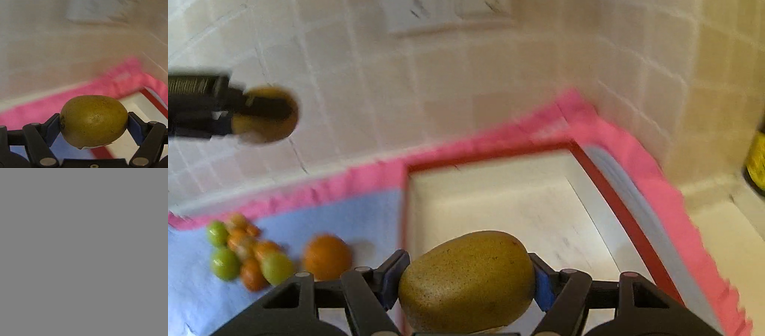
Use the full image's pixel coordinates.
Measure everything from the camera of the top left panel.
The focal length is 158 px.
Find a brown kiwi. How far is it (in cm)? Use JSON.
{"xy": [93, 120], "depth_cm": 12.0}
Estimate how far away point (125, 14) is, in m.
0.359
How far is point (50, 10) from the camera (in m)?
0.252
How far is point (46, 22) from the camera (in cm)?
26.2
